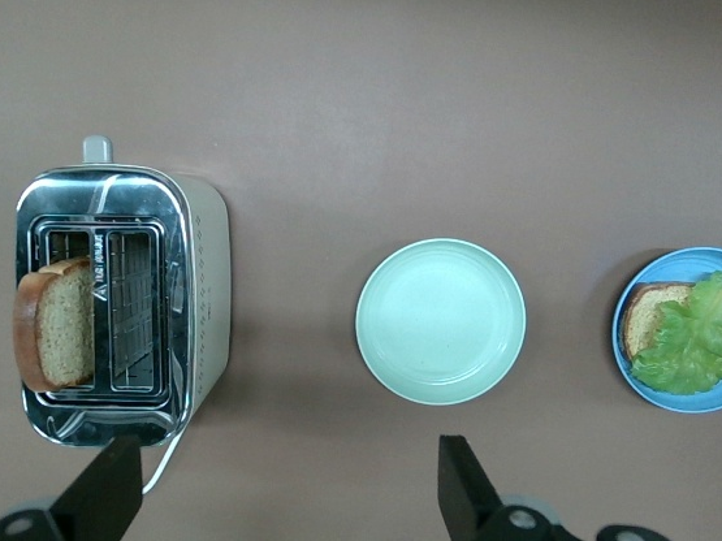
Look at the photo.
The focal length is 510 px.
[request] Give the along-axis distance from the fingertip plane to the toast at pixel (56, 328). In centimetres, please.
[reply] roughly 24 cm
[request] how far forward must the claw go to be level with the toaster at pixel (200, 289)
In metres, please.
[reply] roughly 0.29 m
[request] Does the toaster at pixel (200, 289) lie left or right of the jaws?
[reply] left
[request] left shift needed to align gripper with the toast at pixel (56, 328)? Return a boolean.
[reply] true
